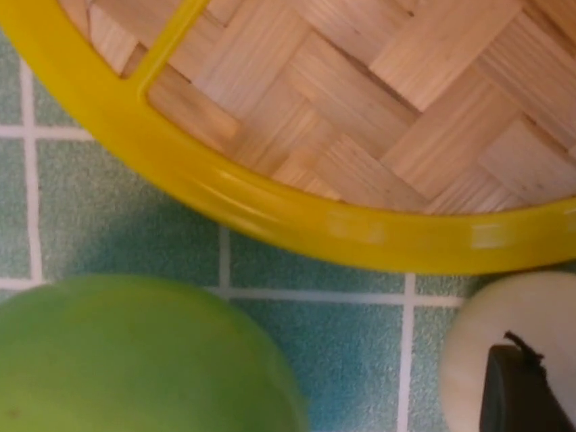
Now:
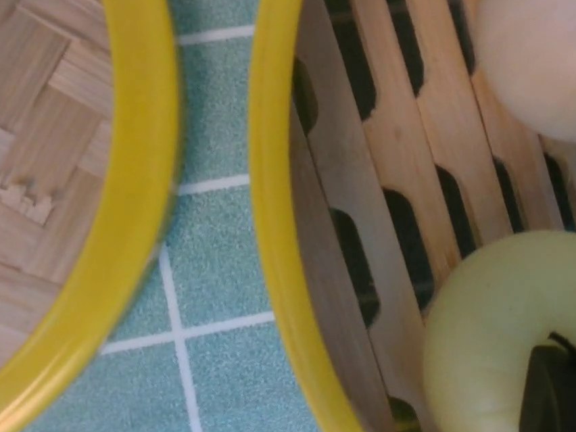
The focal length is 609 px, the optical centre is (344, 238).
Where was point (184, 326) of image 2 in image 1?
out of view
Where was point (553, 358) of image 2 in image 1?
on the gripper
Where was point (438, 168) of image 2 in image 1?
out of view
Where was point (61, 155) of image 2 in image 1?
out of view
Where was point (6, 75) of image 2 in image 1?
out of view
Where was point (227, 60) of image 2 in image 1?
out of view
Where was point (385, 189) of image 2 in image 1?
out of view
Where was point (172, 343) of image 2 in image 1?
out of view
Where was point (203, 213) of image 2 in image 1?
out of view
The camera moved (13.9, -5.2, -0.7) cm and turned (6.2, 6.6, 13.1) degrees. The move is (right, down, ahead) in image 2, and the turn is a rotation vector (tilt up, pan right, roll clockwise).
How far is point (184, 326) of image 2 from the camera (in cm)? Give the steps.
Same point in image 1: out of view, so can't triangulate
Depth by eye ~ 17.4 cm
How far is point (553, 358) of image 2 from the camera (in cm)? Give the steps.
Same point in image 1: it moves with the camera, so can't triangulate
Depth by eye ~ 10.7 cm
